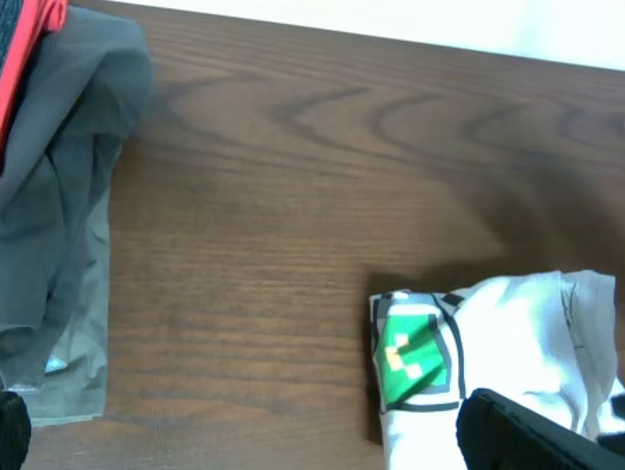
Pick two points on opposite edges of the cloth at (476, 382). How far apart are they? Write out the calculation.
Physical span ≈ 16.8 cm
Edge pixels: (381, 396), (616, 364)
Span in the image = √((616 − 381)² + (396 − 364)²) = 237 px
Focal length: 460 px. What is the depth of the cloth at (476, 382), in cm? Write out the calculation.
Distance = focal length × physical span ÷ span in the image = 460 × 16.8 ÷ 237 = 32.6 cm
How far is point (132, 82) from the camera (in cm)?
28.8
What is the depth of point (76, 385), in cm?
28.8
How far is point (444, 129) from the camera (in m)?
0.459
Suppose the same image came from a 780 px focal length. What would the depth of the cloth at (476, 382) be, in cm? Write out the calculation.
Distance = focal length × physical span ÷ span in the image = 780 × 16.8 ÷ 237 = 55.3 cm
